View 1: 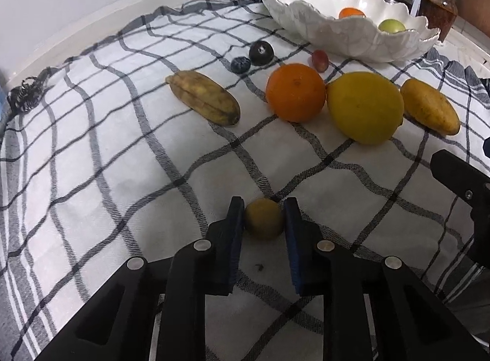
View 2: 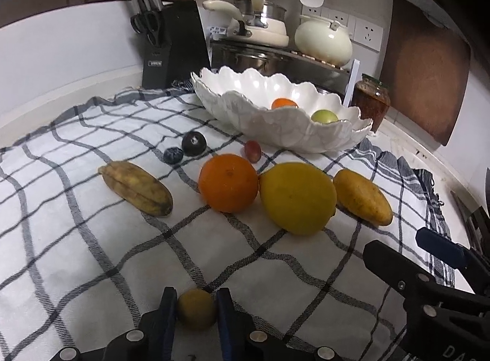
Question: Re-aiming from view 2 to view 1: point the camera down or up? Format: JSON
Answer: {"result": "down"}

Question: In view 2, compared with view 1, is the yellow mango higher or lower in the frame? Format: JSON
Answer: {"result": "lower"}

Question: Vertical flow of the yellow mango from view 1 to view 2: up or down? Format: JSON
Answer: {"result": "down"}

